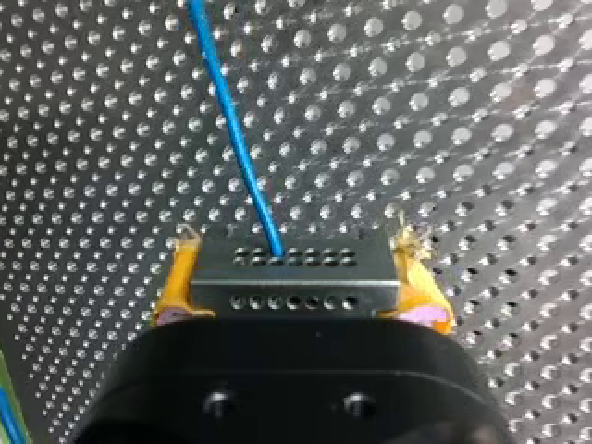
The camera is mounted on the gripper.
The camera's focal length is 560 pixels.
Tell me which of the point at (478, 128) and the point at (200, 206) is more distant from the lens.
the point at (200, 206)
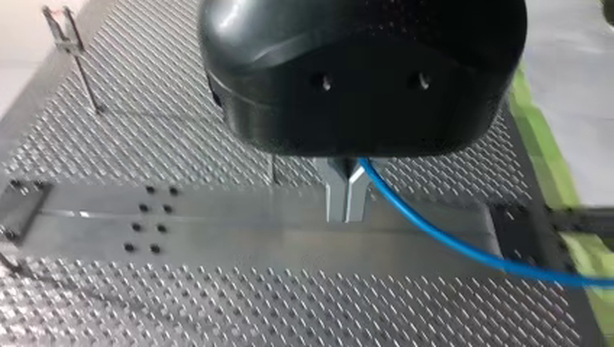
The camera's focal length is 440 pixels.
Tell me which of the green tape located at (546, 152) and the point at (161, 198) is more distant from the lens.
the green tape located at (546, 152)
